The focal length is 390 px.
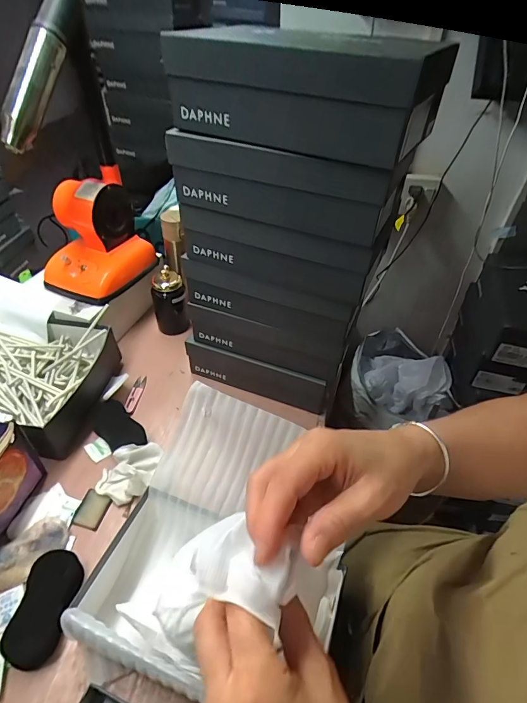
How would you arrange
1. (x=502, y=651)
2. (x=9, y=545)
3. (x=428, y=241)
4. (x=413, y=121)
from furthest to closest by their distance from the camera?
(x=428, y=241) → (x=9, y=545) → (x=413, y=121) → (x=502, y=651)

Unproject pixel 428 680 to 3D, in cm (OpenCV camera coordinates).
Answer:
(12.3, 24.6, 29.1)

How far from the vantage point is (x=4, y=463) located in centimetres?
55.9

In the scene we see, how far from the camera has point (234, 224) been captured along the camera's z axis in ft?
1.823

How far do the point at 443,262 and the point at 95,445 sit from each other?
0.977 metres

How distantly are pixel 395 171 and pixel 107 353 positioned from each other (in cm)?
63.8

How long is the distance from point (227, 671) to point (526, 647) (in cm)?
16.0

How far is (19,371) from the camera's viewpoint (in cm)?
74.3

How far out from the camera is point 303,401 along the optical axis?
2.533 ft

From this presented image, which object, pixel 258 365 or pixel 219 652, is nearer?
pixel 219 652

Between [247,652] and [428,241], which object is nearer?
[247,652]

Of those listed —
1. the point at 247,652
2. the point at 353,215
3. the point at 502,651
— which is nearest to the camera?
the point at 247,652

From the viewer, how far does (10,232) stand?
1.045 m

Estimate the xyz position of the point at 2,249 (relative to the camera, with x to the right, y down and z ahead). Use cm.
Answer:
(-69.0, -26.9, 102.6)

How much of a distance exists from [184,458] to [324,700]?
39.5cm

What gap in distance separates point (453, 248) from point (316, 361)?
63.9 cm

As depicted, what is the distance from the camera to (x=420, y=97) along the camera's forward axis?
0.387 meters

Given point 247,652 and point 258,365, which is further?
point 258,365

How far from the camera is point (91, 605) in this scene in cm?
48.0

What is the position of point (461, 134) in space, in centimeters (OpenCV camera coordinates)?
(41.1, -45.0, 80.6)

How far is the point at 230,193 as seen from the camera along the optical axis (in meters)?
0.521

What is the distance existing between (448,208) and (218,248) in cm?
68.1

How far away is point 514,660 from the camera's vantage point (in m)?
0.211
